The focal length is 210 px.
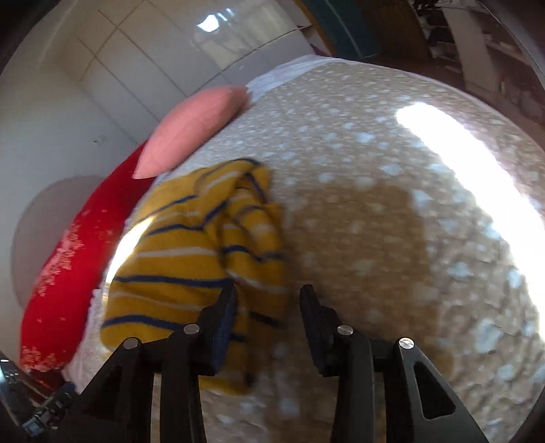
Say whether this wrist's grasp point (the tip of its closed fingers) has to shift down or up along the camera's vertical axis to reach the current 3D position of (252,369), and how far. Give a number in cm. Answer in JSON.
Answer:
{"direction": "down", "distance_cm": 5.1}

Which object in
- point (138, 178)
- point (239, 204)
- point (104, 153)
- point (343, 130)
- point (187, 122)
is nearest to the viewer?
point (239, 204)

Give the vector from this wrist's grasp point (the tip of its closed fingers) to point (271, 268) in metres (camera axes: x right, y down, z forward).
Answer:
(0.001, -0.016, 0.000)

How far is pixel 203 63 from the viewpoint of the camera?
1398 millimetres

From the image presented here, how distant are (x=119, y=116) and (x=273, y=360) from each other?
2.692 metres

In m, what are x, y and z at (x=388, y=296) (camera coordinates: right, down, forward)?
(0.065, 0.033, 0.096)

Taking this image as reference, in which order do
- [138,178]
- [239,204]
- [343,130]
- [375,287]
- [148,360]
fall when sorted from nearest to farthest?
[148,360] → [375,287] → [239,204] → [343,130] → [138,178]

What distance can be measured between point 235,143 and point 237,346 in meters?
0.372

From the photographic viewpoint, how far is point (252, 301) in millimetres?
120

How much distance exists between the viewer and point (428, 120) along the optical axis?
0.137 meters

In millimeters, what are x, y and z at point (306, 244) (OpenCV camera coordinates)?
(27, 7, 150)

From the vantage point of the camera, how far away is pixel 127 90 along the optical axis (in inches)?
56.48

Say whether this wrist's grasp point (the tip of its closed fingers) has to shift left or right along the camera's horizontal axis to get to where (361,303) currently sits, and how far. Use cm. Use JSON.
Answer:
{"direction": "right", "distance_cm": 5.0}

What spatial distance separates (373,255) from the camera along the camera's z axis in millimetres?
115

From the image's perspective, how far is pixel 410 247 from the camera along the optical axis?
10.3 cm

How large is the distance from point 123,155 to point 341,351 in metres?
2.485

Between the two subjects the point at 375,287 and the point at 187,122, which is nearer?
the point at 375,287

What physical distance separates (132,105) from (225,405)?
2.570 meters

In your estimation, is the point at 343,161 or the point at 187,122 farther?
the point at 187,122

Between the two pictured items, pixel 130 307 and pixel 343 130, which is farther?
pixel 343 130

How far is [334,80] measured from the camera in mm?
316

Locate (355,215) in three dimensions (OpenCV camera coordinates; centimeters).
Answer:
(6.1, -1.3, 13.8)

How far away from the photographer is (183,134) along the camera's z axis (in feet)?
1.647

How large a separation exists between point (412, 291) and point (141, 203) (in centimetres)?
78.2

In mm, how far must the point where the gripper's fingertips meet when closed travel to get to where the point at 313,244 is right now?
46

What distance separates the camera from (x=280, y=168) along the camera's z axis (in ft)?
0.765

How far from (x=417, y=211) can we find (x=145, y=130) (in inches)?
101.46
